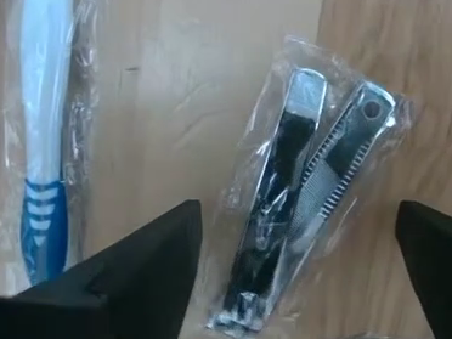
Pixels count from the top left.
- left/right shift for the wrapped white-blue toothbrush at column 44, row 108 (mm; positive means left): +71
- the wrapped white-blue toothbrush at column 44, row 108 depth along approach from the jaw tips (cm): 0.6
